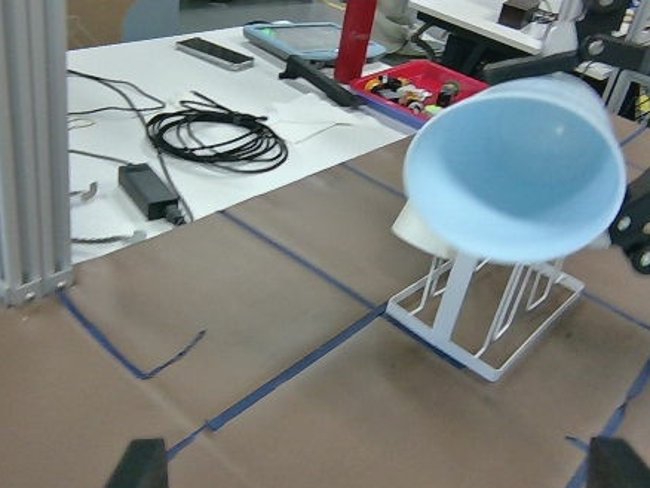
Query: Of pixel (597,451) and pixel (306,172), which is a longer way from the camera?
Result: pixel (306,172)
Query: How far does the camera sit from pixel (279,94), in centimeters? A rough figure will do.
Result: 136
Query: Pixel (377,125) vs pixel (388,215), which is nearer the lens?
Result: pixel (388,215)
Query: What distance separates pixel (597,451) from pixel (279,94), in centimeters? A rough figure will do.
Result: 127
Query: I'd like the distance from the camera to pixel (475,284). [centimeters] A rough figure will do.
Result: 80
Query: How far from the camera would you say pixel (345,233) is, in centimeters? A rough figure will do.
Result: 84
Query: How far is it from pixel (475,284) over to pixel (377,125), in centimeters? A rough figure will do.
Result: 60
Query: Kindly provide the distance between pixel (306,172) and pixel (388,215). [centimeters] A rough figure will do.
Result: 26
